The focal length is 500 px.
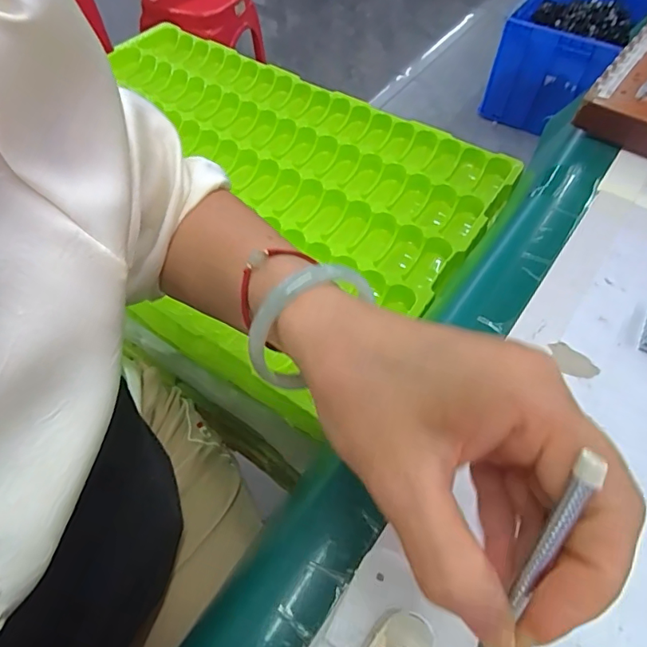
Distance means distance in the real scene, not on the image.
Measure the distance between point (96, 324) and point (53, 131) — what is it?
8.5 centimetres

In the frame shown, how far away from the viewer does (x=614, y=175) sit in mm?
391

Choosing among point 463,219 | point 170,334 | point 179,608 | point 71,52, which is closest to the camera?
point 71,52

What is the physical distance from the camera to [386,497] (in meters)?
0.150

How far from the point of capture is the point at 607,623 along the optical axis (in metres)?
0.221

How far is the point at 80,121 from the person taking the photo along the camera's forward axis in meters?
0.201

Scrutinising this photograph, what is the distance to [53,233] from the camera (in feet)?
0.674

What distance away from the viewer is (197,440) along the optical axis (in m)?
0.428

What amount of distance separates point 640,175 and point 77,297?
411 mm

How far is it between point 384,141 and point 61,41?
1.693 feet

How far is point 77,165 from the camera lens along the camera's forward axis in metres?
0.208

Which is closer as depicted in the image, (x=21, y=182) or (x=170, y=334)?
(x=21, y=182)

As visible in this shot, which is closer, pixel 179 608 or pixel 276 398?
pixel 179 608

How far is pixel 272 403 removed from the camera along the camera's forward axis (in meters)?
0.412

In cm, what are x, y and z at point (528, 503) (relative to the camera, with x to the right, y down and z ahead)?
(6.7, 5.9, 17.1)

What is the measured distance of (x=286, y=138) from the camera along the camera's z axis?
62.7 centimetres

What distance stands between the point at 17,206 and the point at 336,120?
53.6 centimetres

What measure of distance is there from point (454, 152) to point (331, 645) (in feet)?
1.776

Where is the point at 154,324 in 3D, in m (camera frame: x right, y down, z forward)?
(-0.156, -0.001, 0.450)

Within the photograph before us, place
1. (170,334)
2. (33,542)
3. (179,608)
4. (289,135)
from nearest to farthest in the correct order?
(33,542), (179,608), (170,334), (289,135)

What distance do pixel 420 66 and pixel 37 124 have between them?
7.940 feet

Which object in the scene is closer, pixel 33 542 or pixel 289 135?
pixel 33 542

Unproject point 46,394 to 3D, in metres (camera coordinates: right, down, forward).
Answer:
(-0.123, 0.031, 0.218)
